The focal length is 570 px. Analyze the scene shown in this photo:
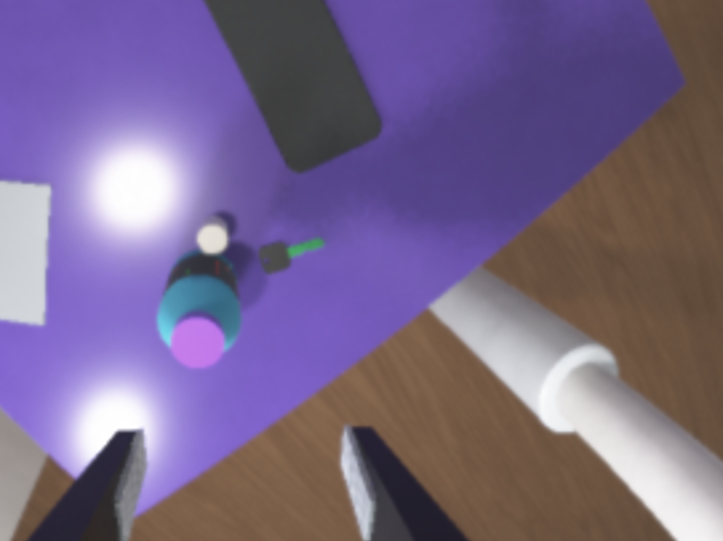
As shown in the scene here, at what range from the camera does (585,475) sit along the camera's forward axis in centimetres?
152.6

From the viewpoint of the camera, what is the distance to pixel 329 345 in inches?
17.68

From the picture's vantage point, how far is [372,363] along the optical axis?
1.25m

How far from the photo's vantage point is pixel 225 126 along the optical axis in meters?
0.39

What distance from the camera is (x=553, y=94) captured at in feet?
1.44

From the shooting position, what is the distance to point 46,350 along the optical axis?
1.293 feet

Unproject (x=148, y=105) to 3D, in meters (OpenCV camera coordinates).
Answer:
(-0.146, -0.118, 0.368)

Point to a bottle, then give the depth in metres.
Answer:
[201,307], 0.312 metres

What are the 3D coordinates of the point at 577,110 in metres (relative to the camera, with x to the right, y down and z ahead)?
(0.186, -0.133, 0.449)

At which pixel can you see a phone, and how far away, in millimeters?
(292, 57), 376 millimeters

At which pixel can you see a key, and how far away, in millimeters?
(284, 254), 418 millimeters

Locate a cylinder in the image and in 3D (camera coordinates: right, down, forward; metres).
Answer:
(212, 235), at (-0.099, -0.023, 0.370)

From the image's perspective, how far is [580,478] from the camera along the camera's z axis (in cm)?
152.4

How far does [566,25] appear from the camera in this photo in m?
0.43
